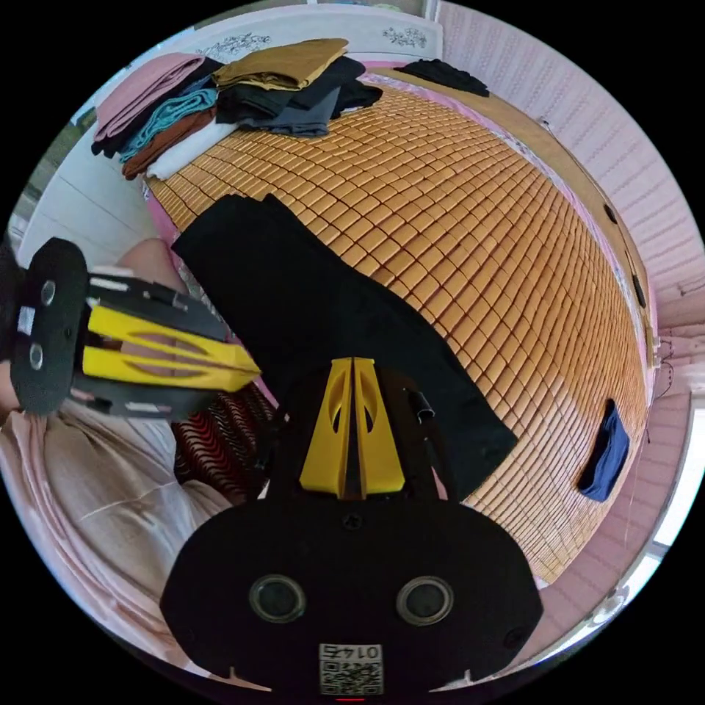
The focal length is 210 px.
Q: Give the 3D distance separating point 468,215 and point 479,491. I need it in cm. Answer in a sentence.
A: In the real scene, point 468,215 and point 479,491 are separated by 48.6 cm, point to point.
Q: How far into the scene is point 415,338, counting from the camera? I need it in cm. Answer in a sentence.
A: By my estimate, point 415,338 is 26.4 cm from the camera.
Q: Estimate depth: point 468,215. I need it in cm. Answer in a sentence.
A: The z-distance from the camera to point 468,215 is 29.1 cm.
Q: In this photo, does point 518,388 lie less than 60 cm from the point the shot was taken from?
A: Yep
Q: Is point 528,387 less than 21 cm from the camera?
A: Nope
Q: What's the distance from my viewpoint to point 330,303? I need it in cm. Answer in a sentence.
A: From where the picture was taken, point 330,303 is about 25.9 cm away.
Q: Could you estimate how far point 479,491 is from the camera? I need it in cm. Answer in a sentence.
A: In camera coordinates, point 479,491 has a depth of 26.5 cm.
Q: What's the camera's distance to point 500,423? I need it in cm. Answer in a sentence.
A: Measured from the camera, point 500,423 is 26.4 cm away.
